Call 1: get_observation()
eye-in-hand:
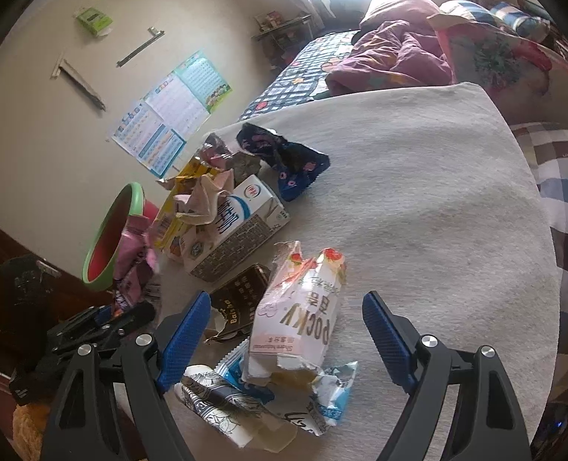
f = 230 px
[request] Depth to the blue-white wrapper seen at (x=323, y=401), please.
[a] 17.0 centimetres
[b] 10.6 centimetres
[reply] b
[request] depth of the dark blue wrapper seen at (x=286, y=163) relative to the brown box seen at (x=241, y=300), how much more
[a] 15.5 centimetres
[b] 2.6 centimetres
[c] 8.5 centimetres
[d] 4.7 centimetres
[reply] d
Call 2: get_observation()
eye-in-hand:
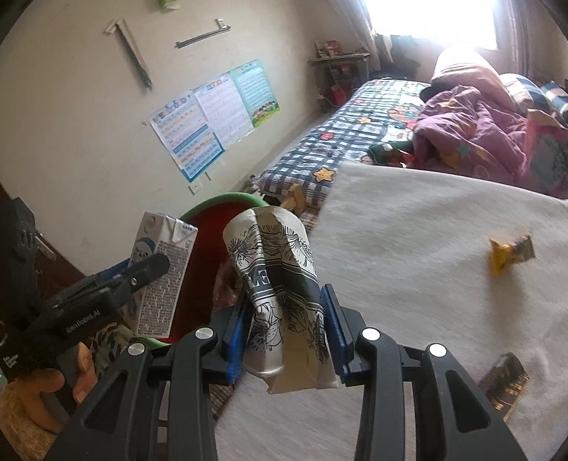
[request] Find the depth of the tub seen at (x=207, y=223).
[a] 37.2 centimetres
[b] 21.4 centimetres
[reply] a
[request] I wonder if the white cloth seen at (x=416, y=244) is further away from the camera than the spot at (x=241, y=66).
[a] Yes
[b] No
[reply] b
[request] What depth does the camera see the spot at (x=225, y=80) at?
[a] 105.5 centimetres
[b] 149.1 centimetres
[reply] b
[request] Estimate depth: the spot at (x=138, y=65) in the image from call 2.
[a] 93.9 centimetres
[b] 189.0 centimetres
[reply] a
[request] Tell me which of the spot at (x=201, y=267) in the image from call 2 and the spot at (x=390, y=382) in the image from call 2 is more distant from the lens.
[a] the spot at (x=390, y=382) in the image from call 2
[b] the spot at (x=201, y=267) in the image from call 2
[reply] b
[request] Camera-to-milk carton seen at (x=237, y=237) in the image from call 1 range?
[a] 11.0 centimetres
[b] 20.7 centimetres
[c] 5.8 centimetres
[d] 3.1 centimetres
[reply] b
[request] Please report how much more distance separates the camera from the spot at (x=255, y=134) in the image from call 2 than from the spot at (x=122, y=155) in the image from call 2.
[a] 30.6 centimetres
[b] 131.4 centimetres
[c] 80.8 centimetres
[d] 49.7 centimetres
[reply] c
